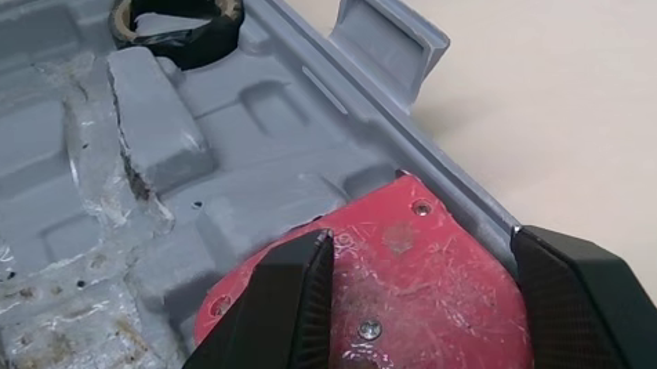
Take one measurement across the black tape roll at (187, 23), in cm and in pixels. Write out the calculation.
Actual span ≈ 4.3 cm
Endpoints: (109, 23), (240, 23)
Span in pixels = 240 - 109 = 131 px
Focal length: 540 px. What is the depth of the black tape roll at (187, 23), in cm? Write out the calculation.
Distance = focal length * actual span / span in pixels = 540 * 4.3 / 131 = 17.7 cm
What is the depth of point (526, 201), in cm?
15.6
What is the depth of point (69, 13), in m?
0.183
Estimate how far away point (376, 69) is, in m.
0.152
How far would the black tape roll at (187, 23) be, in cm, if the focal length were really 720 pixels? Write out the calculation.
Distance = focal length * actual span / span in pixels = 720 * 4.3 / 131 = 23.6 cm
